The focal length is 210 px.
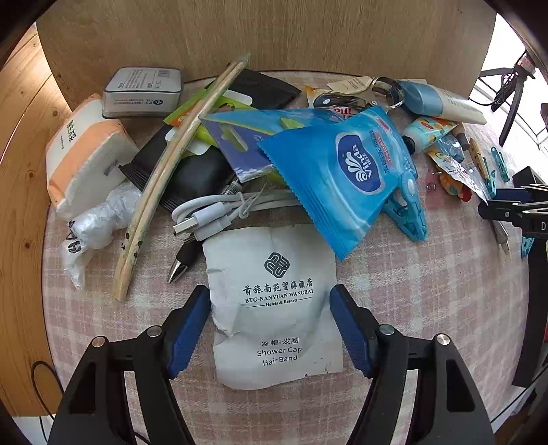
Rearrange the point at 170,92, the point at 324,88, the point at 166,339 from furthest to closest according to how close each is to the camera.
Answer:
1. the point at 324,88
2. the point at 170,92
3. the point at 166,339

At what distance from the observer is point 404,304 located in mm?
112

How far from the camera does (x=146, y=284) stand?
4.53 inches

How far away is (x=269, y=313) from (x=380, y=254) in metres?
0.077

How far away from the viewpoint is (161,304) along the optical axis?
0.112 meters

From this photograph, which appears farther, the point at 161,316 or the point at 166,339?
the point at 161,316

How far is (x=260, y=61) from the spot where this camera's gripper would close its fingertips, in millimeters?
185

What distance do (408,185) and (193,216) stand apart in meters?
0.124

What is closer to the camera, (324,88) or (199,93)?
(199,93)

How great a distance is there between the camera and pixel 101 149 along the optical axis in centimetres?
10.3

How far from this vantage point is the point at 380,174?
99 mm

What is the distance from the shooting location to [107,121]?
10.9 cm

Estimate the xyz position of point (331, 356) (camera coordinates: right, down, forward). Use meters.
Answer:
(0.036, 0.075, 0.104)

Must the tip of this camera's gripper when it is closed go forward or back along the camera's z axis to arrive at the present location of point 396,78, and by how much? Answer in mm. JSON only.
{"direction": "forward", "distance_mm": 25}

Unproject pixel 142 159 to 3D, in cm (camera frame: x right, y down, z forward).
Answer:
(-9.3, -5.1, 12.8)

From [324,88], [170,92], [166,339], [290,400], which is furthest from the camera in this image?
[324,88]

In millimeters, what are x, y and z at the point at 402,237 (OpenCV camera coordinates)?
(90, 6, 124)

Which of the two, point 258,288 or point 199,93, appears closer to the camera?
point 258,288

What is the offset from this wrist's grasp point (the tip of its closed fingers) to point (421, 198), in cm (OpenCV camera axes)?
(11.7, -5.9, 0.1)

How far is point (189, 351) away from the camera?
0.242 ft

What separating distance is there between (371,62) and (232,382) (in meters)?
0.286

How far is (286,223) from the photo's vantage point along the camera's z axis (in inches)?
4.91

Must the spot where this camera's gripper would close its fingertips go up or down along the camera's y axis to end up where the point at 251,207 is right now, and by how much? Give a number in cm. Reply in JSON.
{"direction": "up", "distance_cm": 4.7}

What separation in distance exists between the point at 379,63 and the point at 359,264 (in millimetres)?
200

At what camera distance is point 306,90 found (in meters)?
0.150

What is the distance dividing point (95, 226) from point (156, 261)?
0.049 metres

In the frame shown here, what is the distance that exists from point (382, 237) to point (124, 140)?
190 mm
